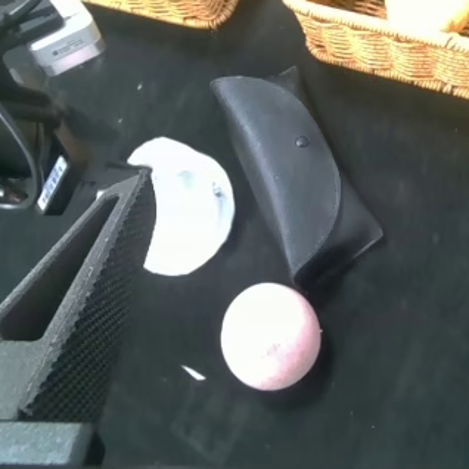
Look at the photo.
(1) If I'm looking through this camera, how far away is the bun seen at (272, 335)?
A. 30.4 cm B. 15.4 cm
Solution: A
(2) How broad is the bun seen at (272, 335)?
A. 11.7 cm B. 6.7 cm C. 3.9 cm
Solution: B
